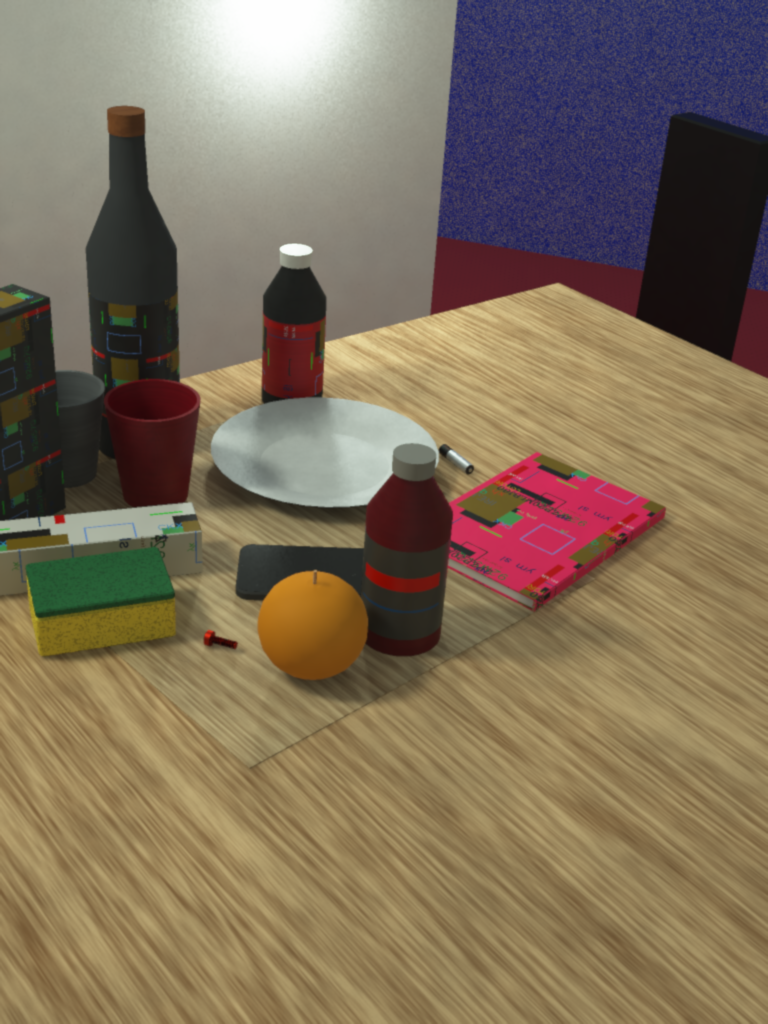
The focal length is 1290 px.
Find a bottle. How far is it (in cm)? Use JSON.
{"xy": [131, 272], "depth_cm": 106.6}
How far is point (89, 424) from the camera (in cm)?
108.7
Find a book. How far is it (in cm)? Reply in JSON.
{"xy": [542, 528], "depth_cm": 108.4}
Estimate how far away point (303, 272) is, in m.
1.21
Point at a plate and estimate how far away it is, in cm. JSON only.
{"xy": [314, 449], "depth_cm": 119.2}
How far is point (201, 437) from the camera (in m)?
1.21
